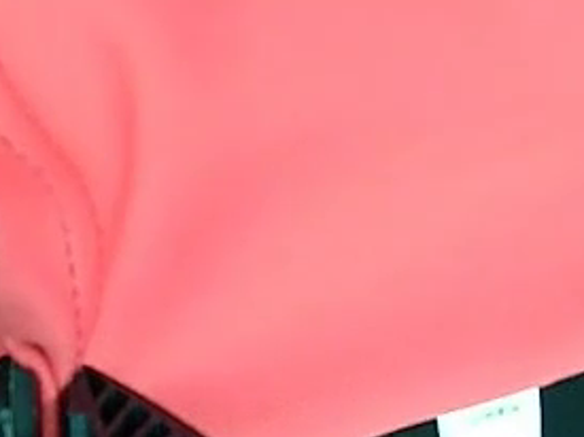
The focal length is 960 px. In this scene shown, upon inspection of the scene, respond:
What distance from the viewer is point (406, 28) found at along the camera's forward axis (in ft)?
0.562

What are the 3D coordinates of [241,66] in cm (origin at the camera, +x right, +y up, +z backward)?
(-0.8, 2.4, -15.6)

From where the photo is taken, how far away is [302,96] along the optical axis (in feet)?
0.540

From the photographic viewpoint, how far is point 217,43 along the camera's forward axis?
15.2 centimetres

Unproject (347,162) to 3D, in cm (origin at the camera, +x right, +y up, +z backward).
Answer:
(1.0, 1.0, -17.3)

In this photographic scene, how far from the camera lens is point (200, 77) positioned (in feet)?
0.501

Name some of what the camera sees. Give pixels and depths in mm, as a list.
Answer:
- red shirt (323, 115): 168 mm

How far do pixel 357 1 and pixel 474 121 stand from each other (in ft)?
0.108

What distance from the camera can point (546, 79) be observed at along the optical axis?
18.2 centimetres

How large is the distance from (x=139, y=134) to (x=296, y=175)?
3.2 centimetres

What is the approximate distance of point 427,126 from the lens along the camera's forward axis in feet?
0.582

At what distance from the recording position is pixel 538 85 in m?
0.182

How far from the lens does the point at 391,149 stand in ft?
0.577
